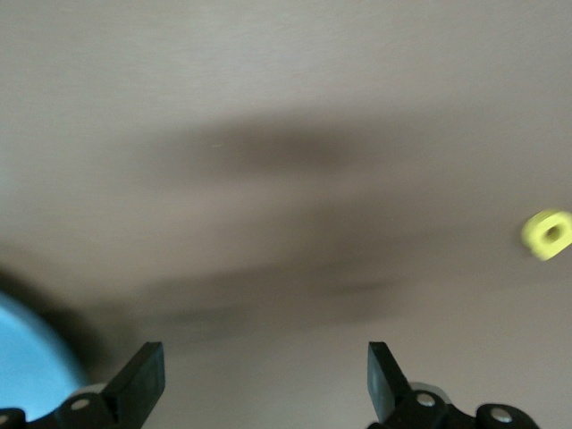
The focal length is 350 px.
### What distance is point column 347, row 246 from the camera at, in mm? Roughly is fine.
That's 200 millimetres.

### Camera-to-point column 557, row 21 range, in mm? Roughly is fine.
It's about 167 millimetres away.

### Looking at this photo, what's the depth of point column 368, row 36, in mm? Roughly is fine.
It's 164 millimetres away.

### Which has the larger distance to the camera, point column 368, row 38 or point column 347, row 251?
Point column 347, row 251, by depth.

